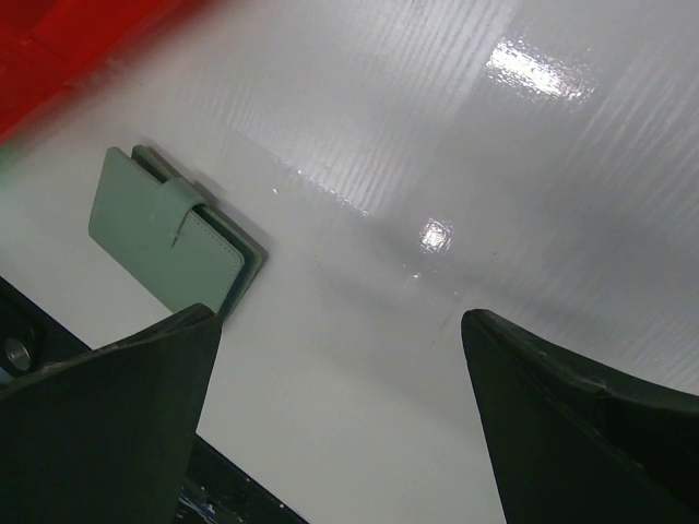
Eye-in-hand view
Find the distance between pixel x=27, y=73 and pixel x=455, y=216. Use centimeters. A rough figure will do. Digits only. 22
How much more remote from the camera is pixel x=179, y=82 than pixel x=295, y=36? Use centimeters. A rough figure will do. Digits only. 3
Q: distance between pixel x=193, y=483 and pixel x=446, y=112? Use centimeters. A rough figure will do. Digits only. 32
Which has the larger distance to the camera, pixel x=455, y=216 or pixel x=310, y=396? pixel x=310, y=396
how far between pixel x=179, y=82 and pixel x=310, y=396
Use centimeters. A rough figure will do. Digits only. 19
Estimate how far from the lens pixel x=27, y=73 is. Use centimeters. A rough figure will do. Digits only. 20
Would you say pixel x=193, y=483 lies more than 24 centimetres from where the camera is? yes
